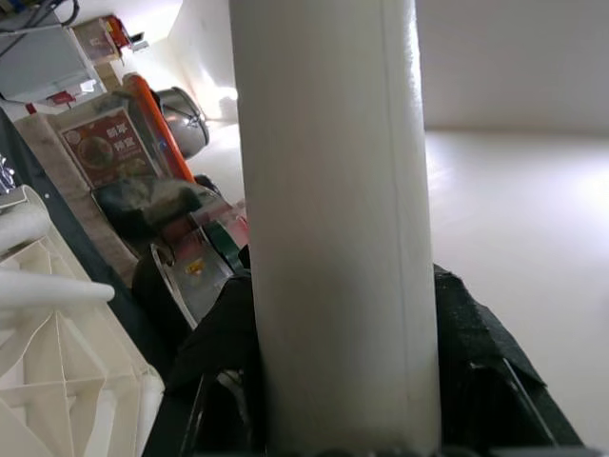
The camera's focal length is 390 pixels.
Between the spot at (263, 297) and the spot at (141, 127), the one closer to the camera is the spot at (263, 297).
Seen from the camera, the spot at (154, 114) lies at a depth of 45.5 inches.
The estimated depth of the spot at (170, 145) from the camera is 47.1 inches.
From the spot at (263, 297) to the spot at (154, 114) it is 48.5 inches.
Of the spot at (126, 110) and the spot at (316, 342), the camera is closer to the spot at (316, 342).
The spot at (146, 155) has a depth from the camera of 46.0 inches.
